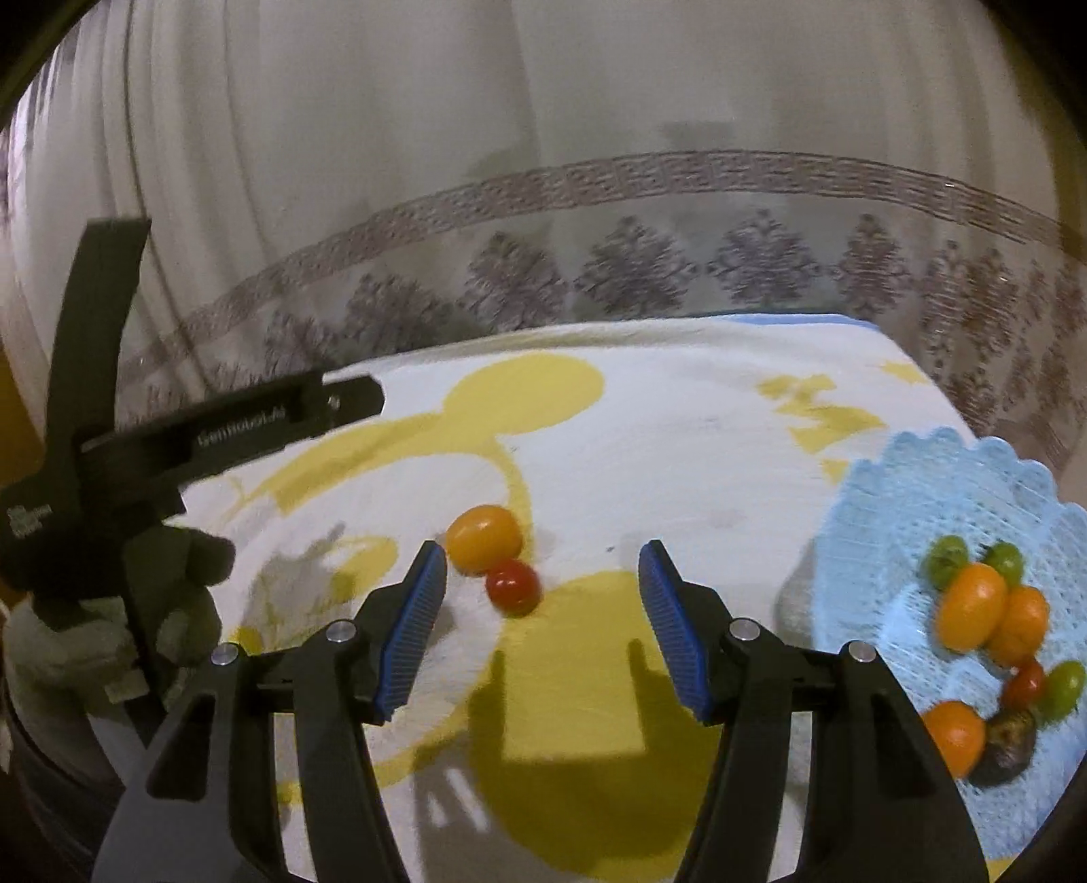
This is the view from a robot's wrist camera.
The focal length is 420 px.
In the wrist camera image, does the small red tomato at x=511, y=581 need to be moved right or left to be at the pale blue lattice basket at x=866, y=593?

right

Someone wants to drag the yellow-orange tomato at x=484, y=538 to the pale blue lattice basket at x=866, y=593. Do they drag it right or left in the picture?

right

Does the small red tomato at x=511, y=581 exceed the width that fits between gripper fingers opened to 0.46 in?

yes

